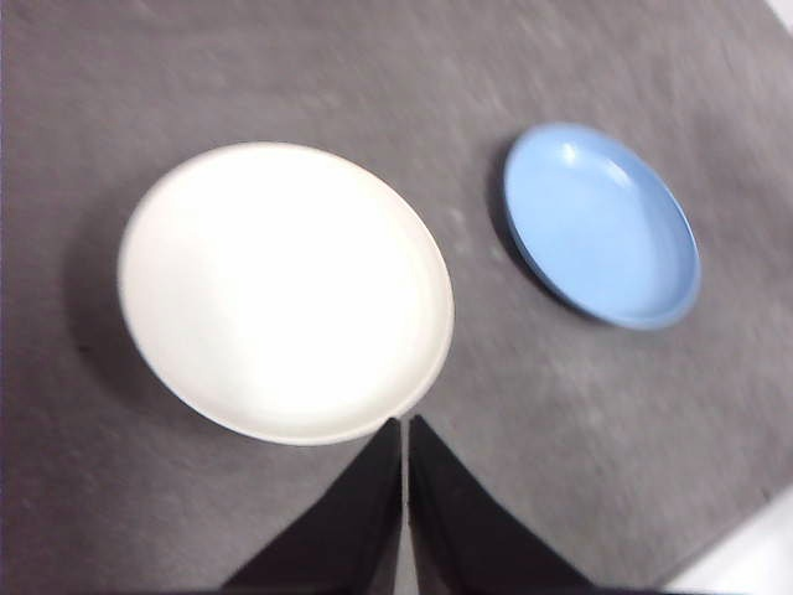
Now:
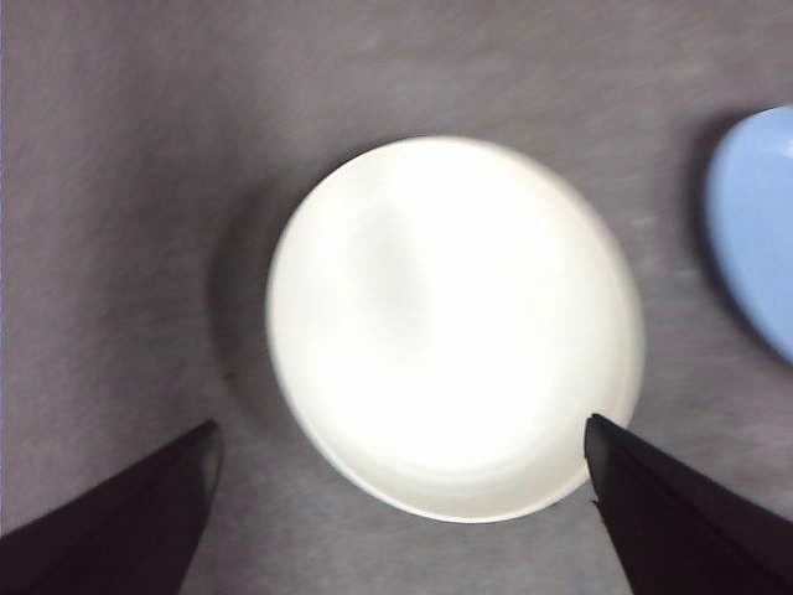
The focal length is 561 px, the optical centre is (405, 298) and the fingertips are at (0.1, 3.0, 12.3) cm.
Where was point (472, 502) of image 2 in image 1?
[324, 427]
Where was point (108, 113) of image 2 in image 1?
out of view
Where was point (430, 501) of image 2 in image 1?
[286, 429]
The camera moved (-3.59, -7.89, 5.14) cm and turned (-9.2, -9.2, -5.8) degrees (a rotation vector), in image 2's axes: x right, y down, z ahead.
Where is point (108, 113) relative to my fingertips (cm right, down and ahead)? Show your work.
In image 1: out of view, so can't triangulate
Estimated depth ~ 29.6 cm
Right of the camera = (x - centre x) * depth / focal length = (108 - 405) * 29.6 / 561 = -15.7 cm
Down from the camera = (y - centre y) * depth / focal length = (113 - 298) * 29.6 / 561 = -9.8 cm
From the fingertips = (right, down, depth) - fingertips = (-15.7, -9.8, 29.6) - (0.1, 3.0, 12.3) = (-15.8, -12.8, 17.3) cm
Would closing now pinch that exact spot? no
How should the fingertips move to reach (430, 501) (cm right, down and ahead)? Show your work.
In image 1: (286, 429)
Lens distortion: small
Without the rotation = (286, 429) rotated by (9.2, 9.2, 5.8) degrees = (372, 327)
Disparity in y = 327 - 501 = -174 px
Pixels from centre = 327 - 298 = 29 px
Depth = (focal length * move down - pixels from centre * move ahead) / disparity = (561 * (-7.89) - 29 * 5.14) / (-174) = (-4426.29 - 149.06) / (-174) = -4575.35 / (-174) = 26.3 cm
Right of the camera = (x - centre x) * depth / focal length = (430 - 405) * 26.3 / 561 = 1.2 cm
Down from the camera = (y - centre y) * depth / focal length = (501 - 298) * 26.3 / 561 = 9.5 cm
From the fingertips = (right, down, depth) - fingertips = (1.2, 9.5, 26.3) - (0.1, 3.0, 12.3) = (1.1, 6.5, 14.0) cm
Would closing now pinch that exact spot? no
